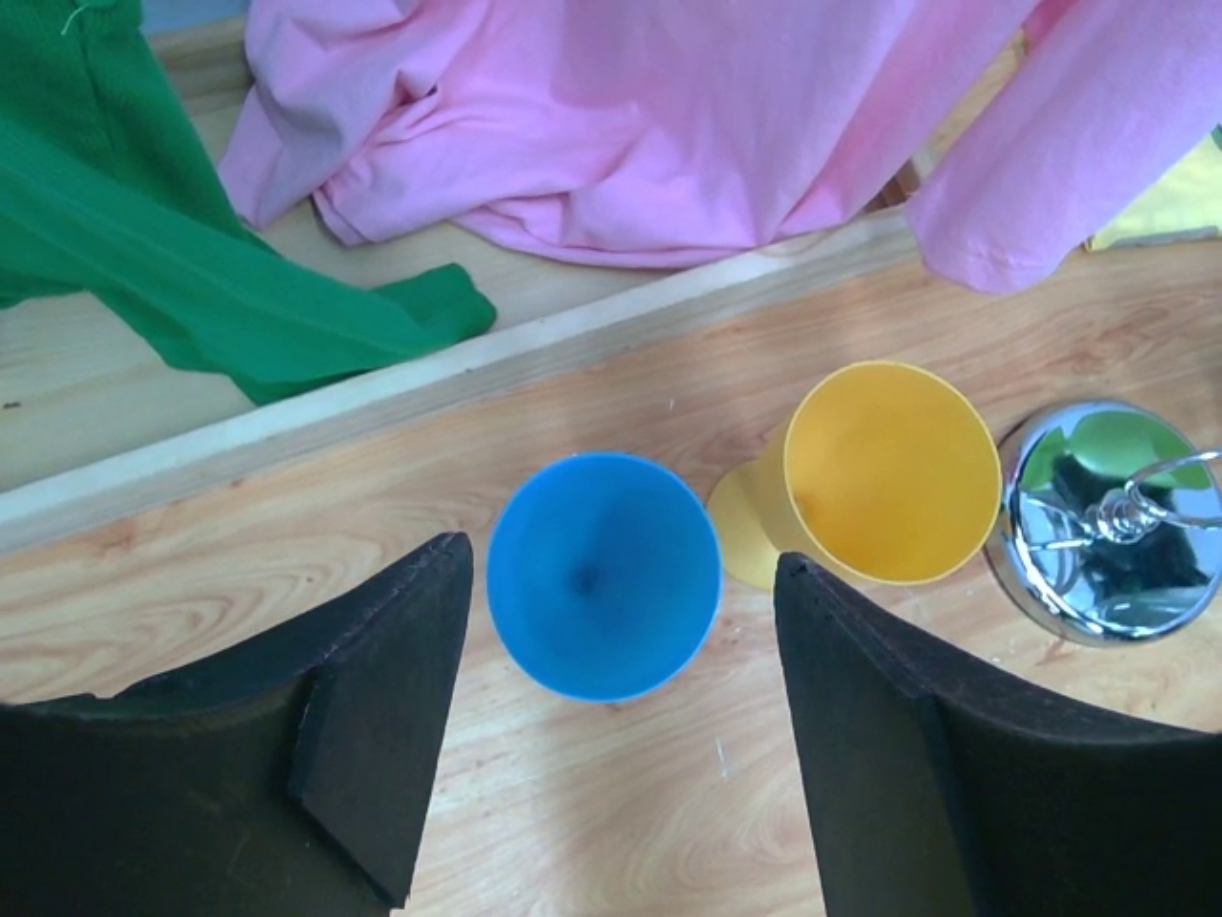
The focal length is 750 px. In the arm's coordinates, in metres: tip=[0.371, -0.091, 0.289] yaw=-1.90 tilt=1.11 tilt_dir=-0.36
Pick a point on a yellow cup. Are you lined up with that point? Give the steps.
Yellow cup: at (875, 482)
Spot straight below the gripper: (589, 613)
Error right in the image ≈ 0.128 m
Error up in the image ≈ 0.059 m
Image right, in the arm's axes = (cos(yaw), sin(yaw)) = (cos(-1.90), sin(-1.90)) = (-0.323, -0.946)
Image up, in the arm's axes = (-sin(yaw), cos(yaw)) = (0.946, -0.323)
Move = error right * image right + error up * image up = 0.128 * (-0.323, -0.946) + 0.059 * (0.946, -0.323) = (0.014, -0.140) m
Goal = tip + move = (0.371, -0.091) + (0.014, -0.140) = (0.385, -0.231) m
Length of the move = sqrt(0.014^2 + (-0.140)^2) = 0.141 m
Lined up (within 0.02 m)? 0.141 >= 0.02, so no
